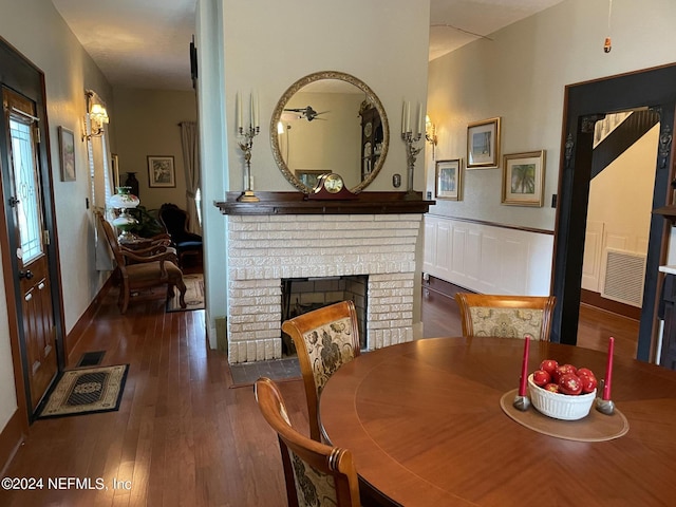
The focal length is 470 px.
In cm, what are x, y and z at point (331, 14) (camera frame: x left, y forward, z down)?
(5, 338, -171)

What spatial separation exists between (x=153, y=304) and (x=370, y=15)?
369 cm

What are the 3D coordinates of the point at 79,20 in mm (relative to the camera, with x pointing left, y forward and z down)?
(2246, 4102, -2025)

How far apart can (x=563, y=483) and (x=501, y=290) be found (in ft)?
12.8

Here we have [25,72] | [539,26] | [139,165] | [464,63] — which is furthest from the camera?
[139,165]

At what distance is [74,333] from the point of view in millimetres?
3893

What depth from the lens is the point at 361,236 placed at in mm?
3609

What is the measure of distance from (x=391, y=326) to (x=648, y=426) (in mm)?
2610

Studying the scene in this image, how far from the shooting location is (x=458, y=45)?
5191mm

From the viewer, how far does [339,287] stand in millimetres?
4012

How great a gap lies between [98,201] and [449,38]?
4.28 meters

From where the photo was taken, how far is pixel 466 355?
177 centimetres

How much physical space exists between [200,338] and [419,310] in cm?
191

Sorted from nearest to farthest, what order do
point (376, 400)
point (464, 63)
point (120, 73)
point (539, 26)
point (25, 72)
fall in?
1. point (376, 400)
2. point (25, 72)
3. point (539, 26)
4. point (464, 63)
5. point (120, 73)

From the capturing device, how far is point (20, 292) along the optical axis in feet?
8.32

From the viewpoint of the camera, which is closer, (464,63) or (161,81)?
(464,63)

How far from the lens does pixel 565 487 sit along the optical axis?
101 cm

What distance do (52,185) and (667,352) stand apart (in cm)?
412

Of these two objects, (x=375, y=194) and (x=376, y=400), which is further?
(x=375, y=194)

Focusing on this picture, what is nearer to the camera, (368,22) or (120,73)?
(368,22)

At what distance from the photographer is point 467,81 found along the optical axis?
5148mm

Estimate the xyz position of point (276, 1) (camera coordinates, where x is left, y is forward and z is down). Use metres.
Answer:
(0.43, 3.25, -1.74)

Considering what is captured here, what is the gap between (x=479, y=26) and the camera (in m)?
4.54
